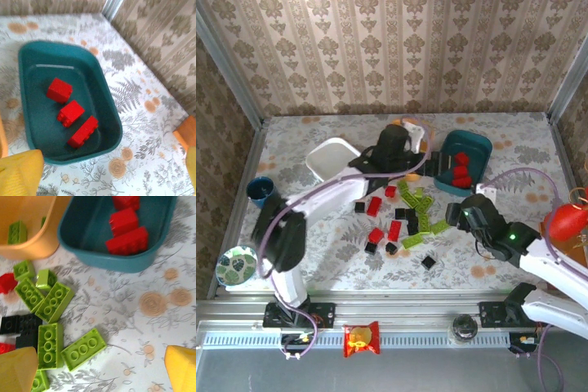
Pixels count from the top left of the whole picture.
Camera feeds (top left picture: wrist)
**Question:** What distance separates the teal tray located at [110, 114] from the camera? In mm, please. Answer in a sentence.
**Answer:** The distance between the camera and the teal tray located at [110, 114] comes out to 326 millimetres.

**Question:** I want to know how far the spot at pixel [191, 125] is from the camera. In mm, please. Answer in a sentence.
**Answer:** The z-distance from the camera to the spot at pixel [191, 125] is 476 millimetres.

**Question:** Can you tell me whether the spot at pixel [177, 18] or the spot at pixel [108, 133] is closer to the camera? Answer in a sentence.
**Answer:** In the depth comparison of the spot at pixel [177, 18] and the spot at pixel [108, 133], the closer one is the spot at pixel [108, 133].

**Question:** How far away from the viewer does the spot at pixel [163, 157] sit? In mm, please. Answer in a sentence.
**Answer:** The spot at pixel [163, 157] is at a depth of 389 millimetres.

